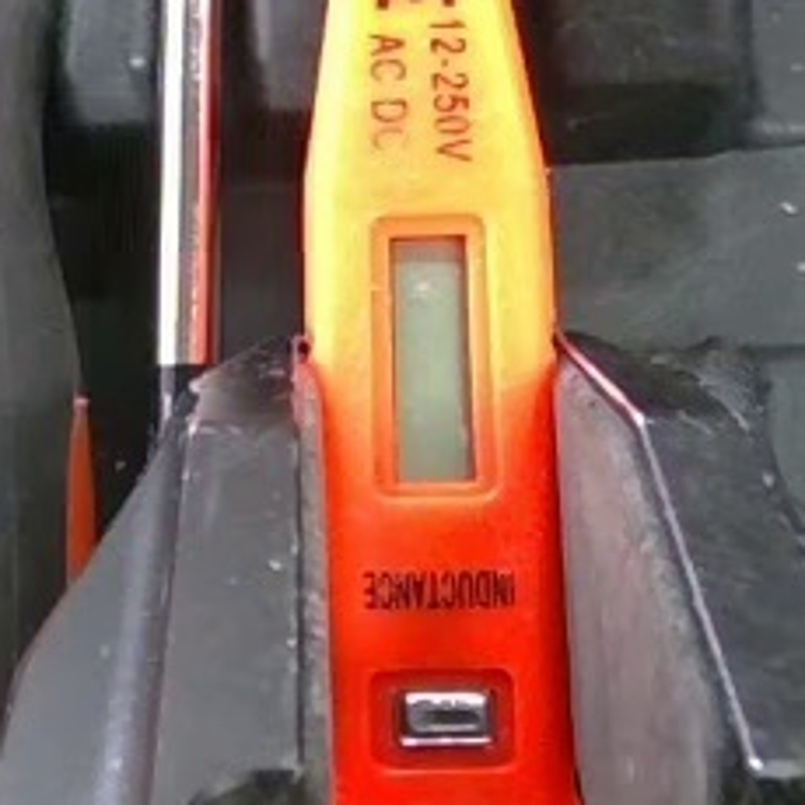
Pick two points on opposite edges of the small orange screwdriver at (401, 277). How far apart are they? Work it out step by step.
Real size ~ 1.7 cm
Edge pixels: (306, 281), (550, 273)
Size in pixels = sqrt((550 - 306)**2 + (281 - 273)**2) = 244 px
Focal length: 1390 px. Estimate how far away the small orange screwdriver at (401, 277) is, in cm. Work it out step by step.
Depth = focal length * real size / size in pixels = 1390 * 1.7 / 244 = 9.7 cm
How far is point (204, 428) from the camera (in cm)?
8.6
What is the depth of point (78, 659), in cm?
6.5
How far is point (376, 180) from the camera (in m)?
0.096
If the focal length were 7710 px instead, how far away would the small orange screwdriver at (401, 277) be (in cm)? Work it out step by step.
Depth = focal length * real size / size in pixels = 7710 * 1.7 / 244 = 53.7 cm
